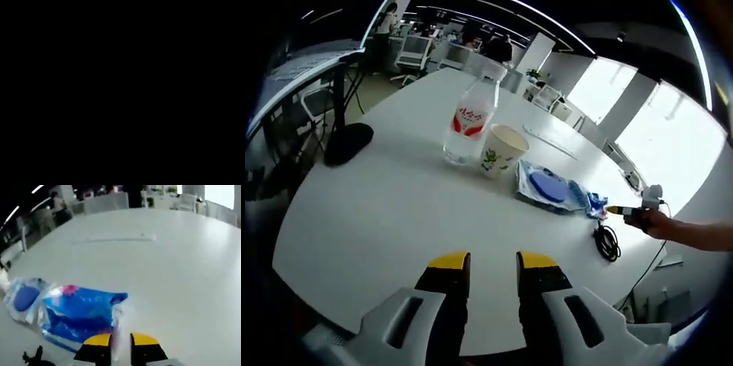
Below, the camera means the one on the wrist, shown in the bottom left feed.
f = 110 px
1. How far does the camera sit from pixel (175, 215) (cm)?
54.4 centimetres
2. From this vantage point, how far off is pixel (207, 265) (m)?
0.201 metres
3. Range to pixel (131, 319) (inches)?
5.8 inches
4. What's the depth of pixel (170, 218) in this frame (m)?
0.478 metres
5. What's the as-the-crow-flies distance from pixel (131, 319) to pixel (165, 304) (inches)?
2.2 inches
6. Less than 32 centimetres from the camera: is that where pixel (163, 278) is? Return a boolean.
True
